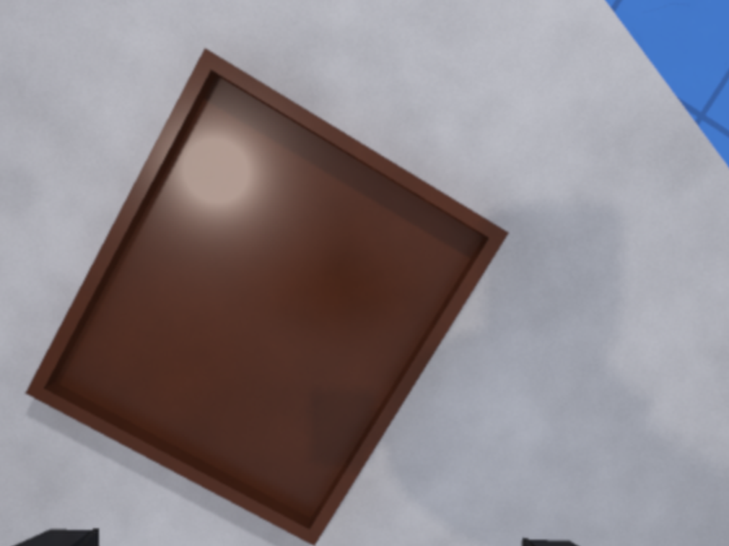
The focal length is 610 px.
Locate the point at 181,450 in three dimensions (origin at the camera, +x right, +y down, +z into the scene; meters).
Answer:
(-0.072, 0.071, 0.237)

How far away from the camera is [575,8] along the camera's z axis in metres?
0.23

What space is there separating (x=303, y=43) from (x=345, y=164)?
4.6 cm

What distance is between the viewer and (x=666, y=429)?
0.25m

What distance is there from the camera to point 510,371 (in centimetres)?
24.3

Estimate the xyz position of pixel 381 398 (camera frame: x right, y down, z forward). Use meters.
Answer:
(0.007, 0.050, 0.239)

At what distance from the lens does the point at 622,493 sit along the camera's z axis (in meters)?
0.25

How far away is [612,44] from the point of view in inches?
9.17

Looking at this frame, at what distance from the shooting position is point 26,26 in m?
0.23

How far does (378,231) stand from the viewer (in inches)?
9.18

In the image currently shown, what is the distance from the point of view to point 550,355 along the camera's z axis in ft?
0.80

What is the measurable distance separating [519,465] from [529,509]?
0.065 feet
